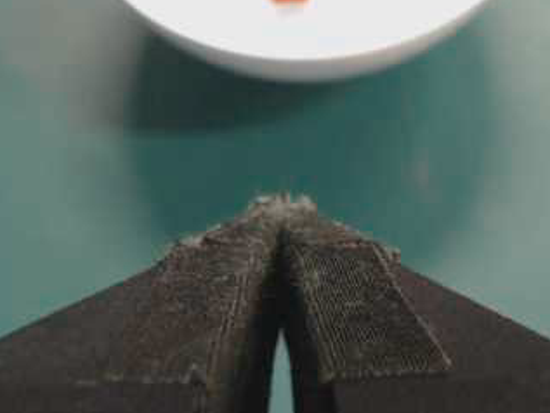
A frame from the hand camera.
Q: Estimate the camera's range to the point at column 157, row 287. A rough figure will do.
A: 10 cm.
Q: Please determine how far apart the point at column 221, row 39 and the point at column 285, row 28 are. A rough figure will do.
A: 3 cm.
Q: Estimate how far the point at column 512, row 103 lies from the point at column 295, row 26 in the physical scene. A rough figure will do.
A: 8 cm.
